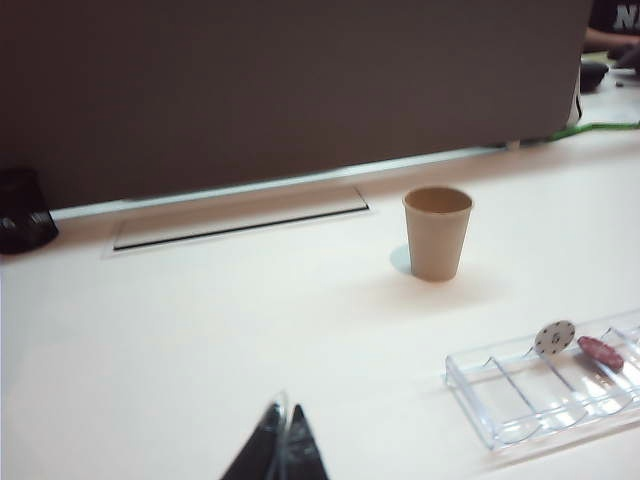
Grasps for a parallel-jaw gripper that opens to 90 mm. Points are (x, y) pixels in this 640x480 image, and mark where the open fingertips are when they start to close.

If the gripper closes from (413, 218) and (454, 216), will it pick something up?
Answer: No

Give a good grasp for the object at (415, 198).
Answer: [[395, 221], [479, 225]]

